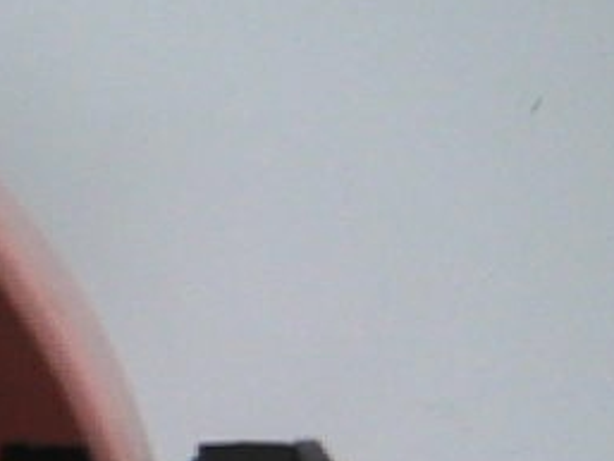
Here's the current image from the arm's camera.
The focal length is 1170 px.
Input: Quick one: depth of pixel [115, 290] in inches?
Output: about 12.8 in
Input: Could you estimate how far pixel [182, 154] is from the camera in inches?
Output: about 13.3 in
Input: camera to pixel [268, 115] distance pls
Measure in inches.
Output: about 13.8 in
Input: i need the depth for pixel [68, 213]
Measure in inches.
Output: about 12.8 in
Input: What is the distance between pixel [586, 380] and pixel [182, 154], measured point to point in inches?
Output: about 5.5 in
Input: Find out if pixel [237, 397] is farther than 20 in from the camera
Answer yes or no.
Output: no
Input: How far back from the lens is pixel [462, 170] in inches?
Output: about 14.5 in
